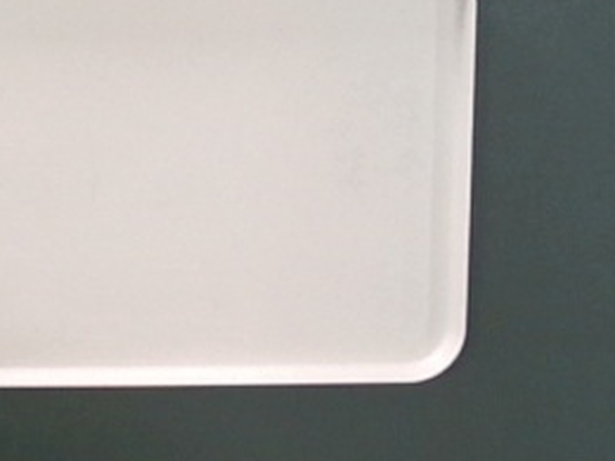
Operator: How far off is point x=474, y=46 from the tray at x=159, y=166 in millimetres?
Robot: Around 200 millimetres, point to point.
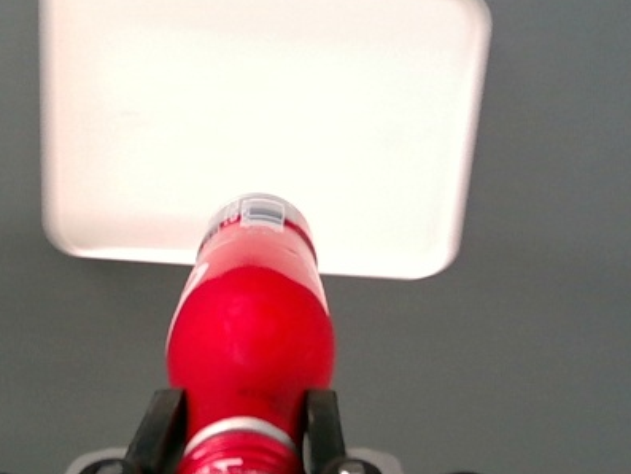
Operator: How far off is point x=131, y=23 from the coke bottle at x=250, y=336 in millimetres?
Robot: Around 430 millimetres, point to point.
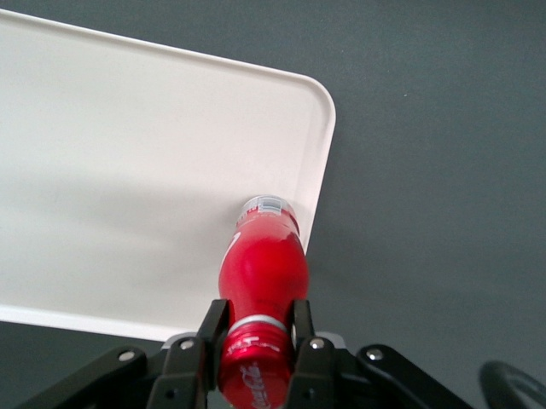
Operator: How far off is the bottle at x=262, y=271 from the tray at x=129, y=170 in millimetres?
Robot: Around 175 millimetres, point to point.
